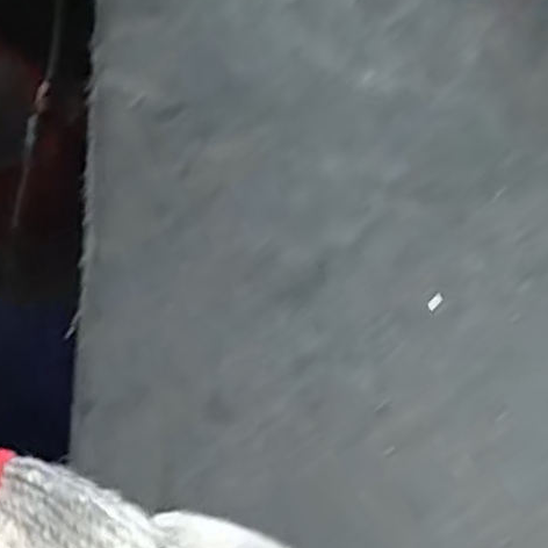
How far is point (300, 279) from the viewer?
348 mm

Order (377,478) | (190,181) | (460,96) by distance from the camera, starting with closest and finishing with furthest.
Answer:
1. (377,478)
2. (190,181)
3. (460,96)

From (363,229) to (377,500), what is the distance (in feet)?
0.388

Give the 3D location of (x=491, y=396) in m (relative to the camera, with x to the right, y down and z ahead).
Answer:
(0.081, 0.046, 0.329)

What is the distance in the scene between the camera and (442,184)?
0.384 meters

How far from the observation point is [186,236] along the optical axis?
13.99 inches

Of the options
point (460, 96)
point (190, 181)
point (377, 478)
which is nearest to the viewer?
point (377, 478)

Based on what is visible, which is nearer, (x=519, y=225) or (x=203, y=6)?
(x=519, y=225)

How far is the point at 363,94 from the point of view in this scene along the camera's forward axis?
0.408 metres

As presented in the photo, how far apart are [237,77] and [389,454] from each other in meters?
0.194

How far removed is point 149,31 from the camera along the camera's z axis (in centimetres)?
42.4

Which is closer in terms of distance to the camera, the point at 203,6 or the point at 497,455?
the point at 497,455

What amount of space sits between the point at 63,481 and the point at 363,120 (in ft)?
0.800

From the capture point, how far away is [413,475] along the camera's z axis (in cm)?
30.6

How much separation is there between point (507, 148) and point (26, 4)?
0.707m

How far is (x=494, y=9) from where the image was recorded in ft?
1.488

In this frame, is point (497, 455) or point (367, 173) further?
point (367, 173)

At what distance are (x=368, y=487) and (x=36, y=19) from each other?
83.6 centimetres

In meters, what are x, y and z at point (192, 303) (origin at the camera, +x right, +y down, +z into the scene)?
(-0.033, 0.012, 0.336)

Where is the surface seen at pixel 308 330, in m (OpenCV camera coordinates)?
(0.013, 0.022, 0.334)

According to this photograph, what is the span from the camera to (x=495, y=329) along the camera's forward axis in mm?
344

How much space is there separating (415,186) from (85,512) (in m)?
0.230

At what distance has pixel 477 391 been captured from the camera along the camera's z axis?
1.079ft
